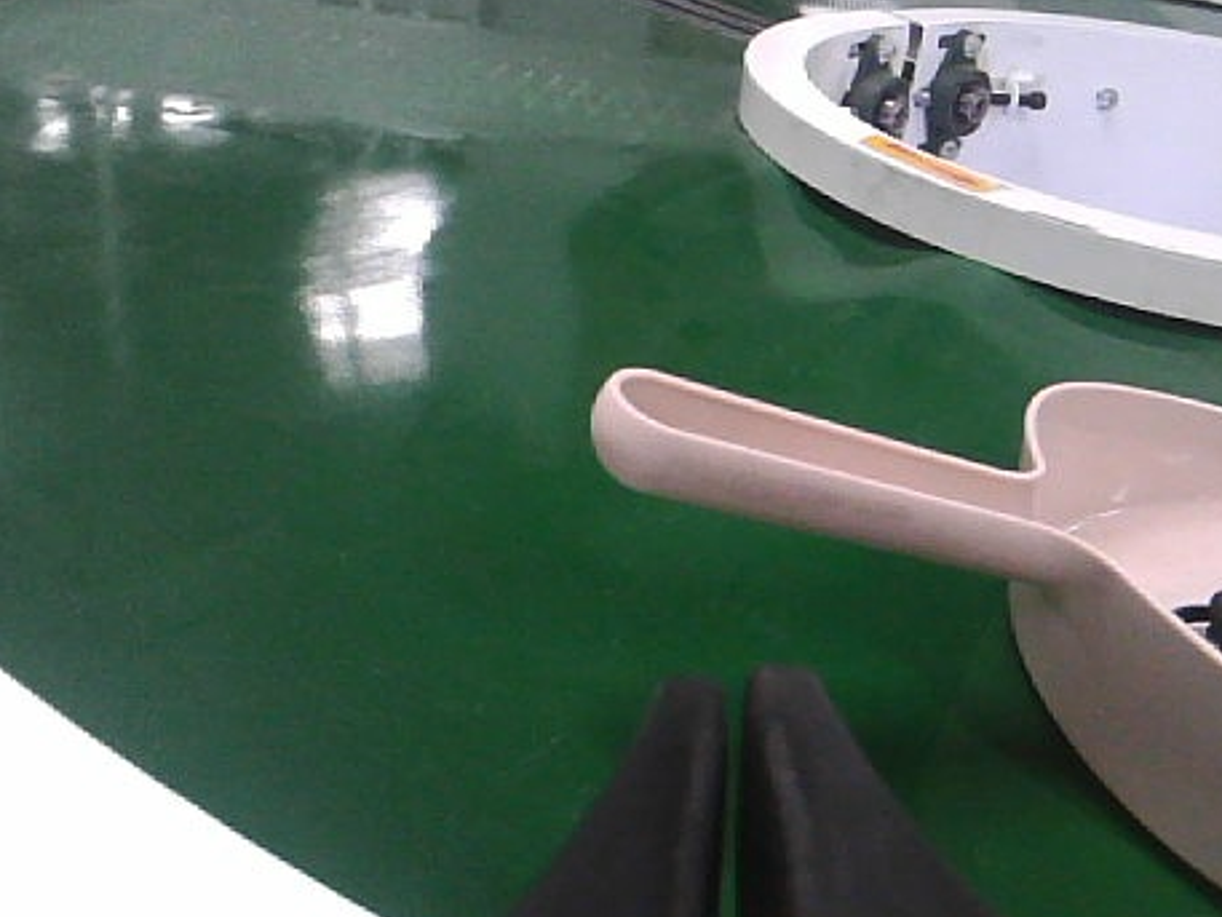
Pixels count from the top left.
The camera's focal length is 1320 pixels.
The estimated length of the handle is 116 mm.
